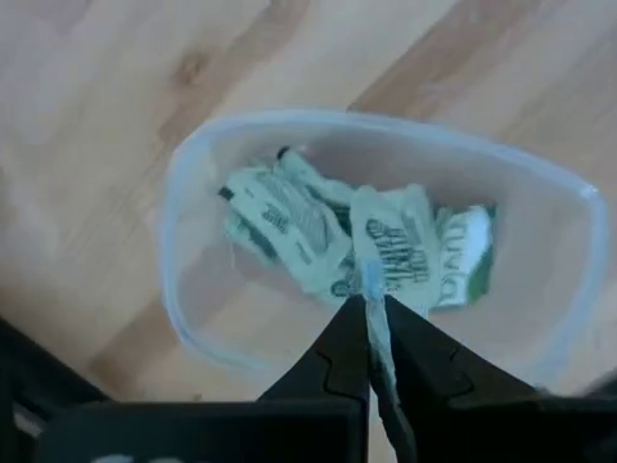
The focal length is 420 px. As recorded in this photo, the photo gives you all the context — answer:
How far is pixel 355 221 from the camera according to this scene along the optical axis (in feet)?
0.520

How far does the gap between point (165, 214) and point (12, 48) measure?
81 mm

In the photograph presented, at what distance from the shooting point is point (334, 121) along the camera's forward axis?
16.1 centimetres

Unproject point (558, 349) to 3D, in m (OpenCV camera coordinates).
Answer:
(0.118, 0.056, 0.189)

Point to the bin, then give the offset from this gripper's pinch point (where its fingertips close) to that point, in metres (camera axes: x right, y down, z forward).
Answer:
(576, 278), offset (0.103, 0.000, 0.068)

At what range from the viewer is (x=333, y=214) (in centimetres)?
16.2

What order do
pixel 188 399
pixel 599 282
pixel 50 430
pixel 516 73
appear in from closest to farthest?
pixel 50 430 → pixel 516 73 → pixel 599 282 → pixel 188 399

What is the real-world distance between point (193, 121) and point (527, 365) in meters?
0.187

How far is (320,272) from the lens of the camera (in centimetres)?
16.3

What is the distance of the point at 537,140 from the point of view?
158mm

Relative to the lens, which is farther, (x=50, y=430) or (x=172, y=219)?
(x=172, y=219)

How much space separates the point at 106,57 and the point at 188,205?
0.205ft

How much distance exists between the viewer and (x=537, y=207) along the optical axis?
0.548 feet

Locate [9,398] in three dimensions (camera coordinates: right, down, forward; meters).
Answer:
(-0.131, 0.073, 0.187)

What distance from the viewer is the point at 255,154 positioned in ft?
0.551

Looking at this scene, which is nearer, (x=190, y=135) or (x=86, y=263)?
(x=190, y=135)

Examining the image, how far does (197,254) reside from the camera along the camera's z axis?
0.184m

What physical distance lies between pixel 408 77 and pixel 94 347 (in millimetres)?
188
